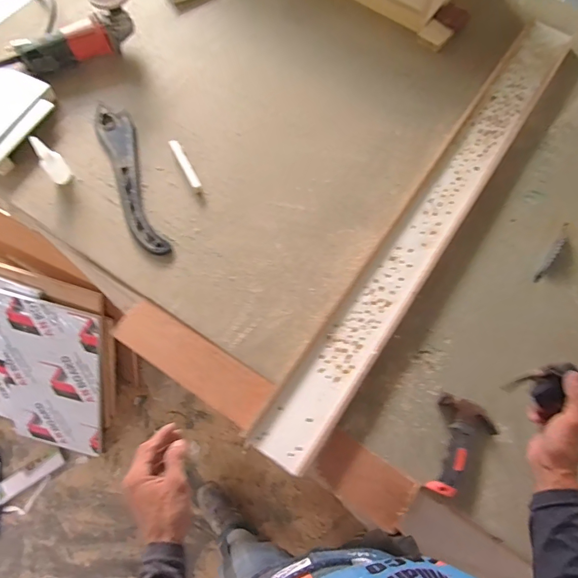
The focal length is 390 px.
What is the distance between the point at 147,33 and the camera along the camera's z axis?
0.95 meters

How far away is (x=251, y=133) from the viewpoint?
2.878 feet

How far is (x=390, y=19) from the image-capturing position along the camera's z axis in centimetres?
101.9

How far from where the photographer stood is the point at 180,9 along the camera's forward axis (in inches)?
39.48

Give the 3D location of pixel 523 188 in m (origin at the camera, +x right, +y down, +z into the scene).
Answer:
(0.480, -0.201, 0.830)

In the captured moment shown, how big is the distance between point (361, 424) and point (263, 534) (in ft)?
2.70

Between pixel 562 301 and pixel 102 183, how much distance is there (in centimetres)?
89.7

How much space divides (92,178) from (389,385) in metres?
0.69

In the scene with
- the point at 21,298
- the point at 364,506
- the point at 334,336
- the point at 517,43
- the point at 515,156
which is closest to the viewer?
the point at 364,506

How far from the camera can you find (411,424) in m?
0.62

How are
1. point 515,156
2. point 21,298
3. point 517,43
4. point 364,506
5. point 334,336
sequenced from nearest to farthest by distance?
point 364,506, point 334,336, point 515,156, point 517,43, point 21,298

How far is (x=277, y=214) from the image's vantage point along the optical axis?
78.3cm

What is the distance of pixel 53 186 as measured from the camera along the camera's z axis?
797 mm

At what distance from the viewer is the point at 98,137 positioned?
0.83m

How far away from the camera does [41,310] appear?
111.4cm

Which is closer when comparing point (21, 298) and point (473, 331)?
point (473, 331)

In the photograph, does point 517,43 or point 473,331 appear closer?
point 473,331

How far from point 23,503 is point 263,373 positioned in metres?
1.14

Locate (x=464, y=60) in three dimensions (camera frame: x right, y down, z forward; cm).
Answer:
(40.2, -51.6, 95.6)

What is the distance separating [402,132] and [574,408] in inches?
25.24

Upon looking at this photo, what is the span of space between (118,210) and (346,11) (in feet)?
2.46

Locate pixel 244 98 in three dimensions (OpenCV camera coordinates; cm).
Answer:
(-9.8, -41.7, 91.8)

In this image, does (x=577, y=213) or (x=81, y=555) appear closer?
(x=577, y=213)
